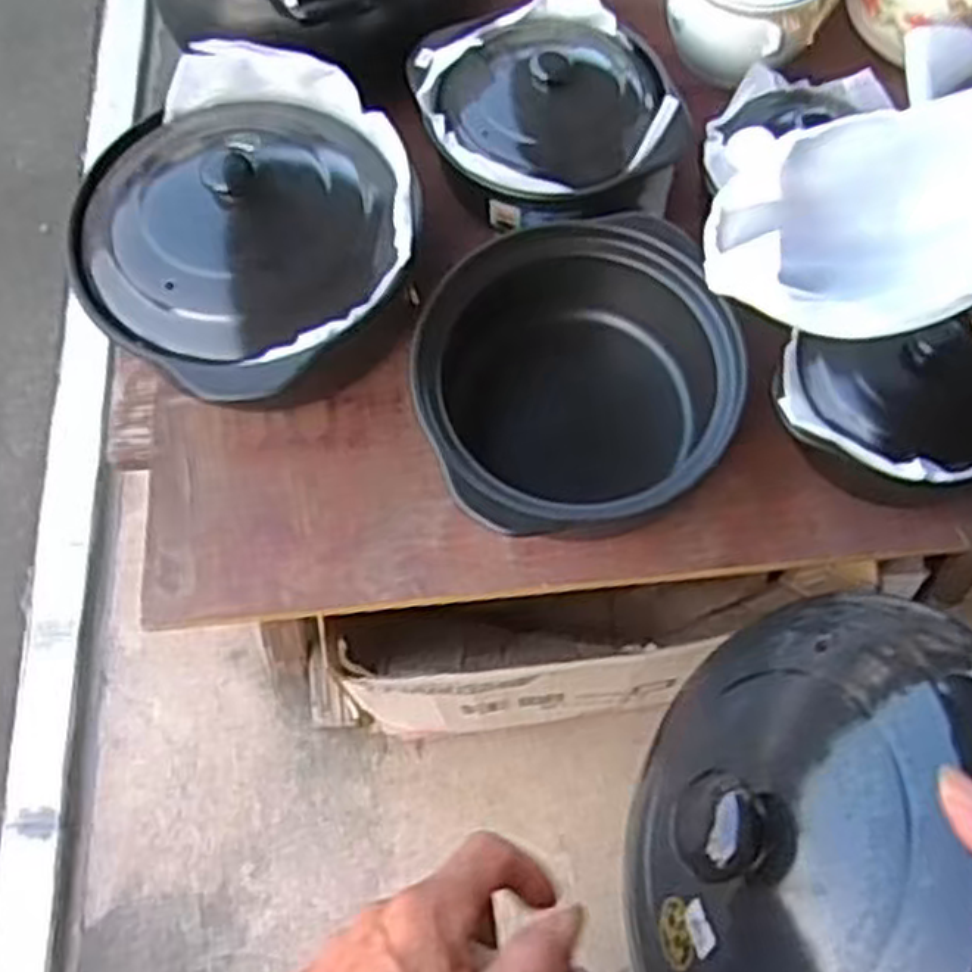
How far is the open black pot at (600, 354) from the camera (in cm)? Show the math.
Edge pixels: (410, 373), (748, 373)
Real span ≈ 27.7 cm
Span in the image = 748 - 410 = 338 px
Focal length ≈ 1090 px
Depth = focal length * real span / span in the image = 1090 * 27.7 / 338 = 89.3 cm
